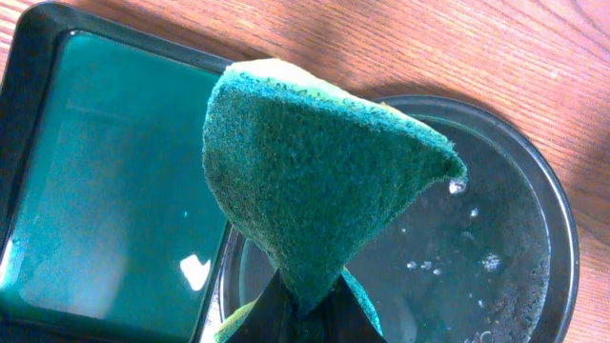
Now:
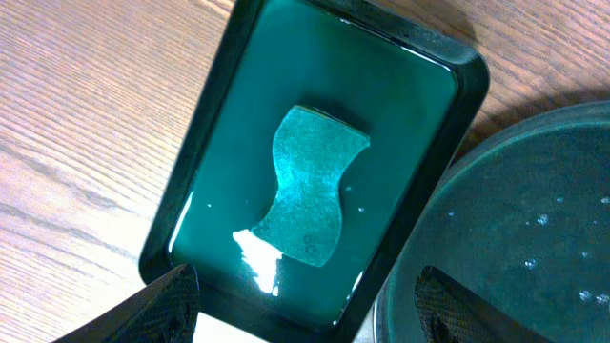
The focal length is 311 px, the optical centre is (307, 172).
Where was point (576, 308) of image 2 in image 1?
[407, 279]
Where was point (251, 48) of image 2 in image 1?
[57, 83]
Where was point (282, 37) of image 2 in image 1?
[88, 71]
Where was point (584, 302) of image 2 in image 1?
[413, 272]
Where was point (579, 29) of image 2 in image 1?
[357, 41]
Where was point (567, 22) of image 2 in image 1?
[346, 36]
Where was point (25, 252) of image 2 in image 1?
out of view
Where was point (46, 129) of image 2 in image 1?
out of view
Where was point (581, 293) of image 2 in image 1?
[409, 265]
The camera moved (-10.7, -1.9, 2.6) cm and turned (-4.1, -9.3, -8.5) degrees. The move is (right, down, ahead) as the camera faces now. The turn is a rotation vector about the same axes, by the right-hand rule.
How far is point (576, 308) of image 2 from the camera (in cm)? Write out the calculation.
Same point in image 1: (407, 279)
Lens distortion: small
Without the rotation = (407, 279) rotated by (4.1, 9.3, 8.5) degrees = (446, 278)
Shift in x = 446 - 576 = -130 px
Pixels from centre = 446 - 307 = 139 px
Depth = (focal length * move right - pixels from centre * move ahead) / shift = (311 * (-10.7) - 139 * 2.6) / (-130) = (-3327.7 - 361.4) / (-130) = -3689.1 / (-130) = 28.4 cm
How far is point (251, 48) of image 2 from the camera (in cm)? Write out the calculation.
Same point in image 1: (57, 83)
Lens distortion: small
Without the rotation = (57, 83) rotated by (4.1, 9.3, 8.5) degrees = (141, 39)
Shift in x = 141 - 251 = -110 px
Pixels from centre = 141 - 307 = -166 px
Depth = (focal length * move right - pixels from centre * move ahead) / shift = (311 * (-10.7) - (-166) * 2.6) / (-110) = (-3327.7 - (-431.6)) / (-110) = -2896.1 / (-110) = 26.3 cm
